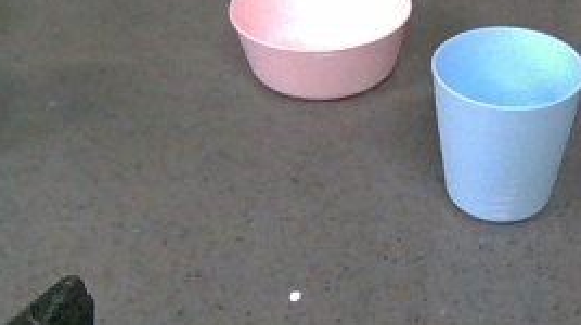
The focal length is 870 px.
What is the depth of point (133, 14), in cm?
66.6
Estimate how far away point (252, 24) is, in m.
0.596
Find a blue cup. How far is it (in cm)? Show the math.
Position in the image: (508, 83)
Edges: (468, 213), (520, 29)
Span in the image = √((520 − 468)² + (213 − 29)²) = 191 px
True span ≈ 10.2 cm
Distance = focal length × true span ÷ span in the image = 870 × 10.2 ÷ 191 = 46.5 cm
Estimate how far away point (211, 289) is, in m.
0.419
